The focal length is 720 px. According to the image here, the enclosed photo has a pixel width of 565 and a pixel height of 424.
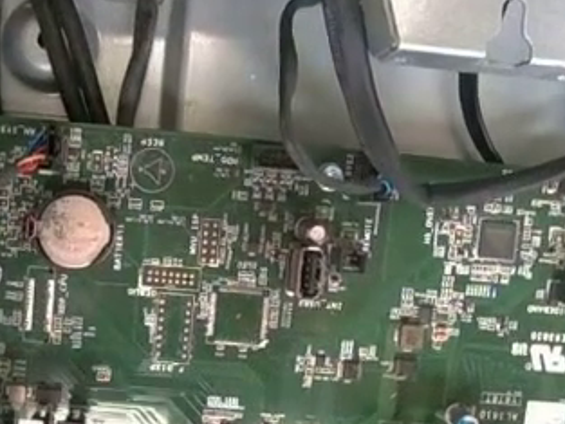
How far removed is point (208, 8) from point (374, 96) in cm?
9.1

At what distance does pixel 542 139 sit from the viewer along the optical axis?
23.8 centimetres

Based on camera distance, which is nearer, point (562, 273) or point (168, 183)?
point (168, 183)

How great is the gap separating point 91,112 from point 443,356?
12.8 centimetres

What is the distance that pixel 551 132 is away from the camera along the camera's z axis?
238 mm

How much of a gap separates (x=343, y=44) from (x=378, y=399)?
4.61 inches

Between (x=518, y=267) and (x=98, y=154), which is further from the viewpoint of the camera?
(x=518, y=267)

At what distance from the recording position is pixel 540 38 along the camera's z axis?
0.436 feet

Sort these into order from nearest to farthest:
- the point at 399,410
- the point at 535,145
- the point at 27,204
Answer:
1. the point at 27,204
2. the point at 399,410
3. the point at 535,145

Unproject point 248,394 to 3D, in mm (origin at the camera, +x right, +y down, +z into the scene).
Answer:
(-10, 54, 208)

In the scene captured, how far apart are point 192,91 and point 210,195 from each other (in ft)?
0.115

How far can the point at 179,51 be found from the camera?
0.714 ft

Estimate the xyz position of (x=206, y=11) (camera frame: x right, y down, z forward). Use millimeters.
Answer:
(-23, -60, 219)

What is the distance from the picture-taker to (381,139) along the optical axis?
0.157m

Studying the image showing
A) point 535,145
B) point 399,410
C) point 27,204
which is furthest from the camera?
point 535,145

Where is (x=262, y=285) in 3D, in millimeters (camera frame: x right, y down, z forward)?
(-6, 22, 208)

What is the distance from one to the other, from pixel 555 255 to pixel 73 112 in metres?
0.149

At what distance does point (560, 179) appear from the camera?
21.5 centimetres

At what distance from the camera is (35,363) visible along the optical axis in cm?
19.6

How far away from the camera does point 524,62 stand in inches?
5.27

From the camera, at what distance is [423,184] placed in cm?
20.1

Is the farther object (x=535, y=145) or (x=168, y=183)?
(x=535, y=145)

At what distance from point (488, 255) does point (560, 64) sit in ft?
0.313
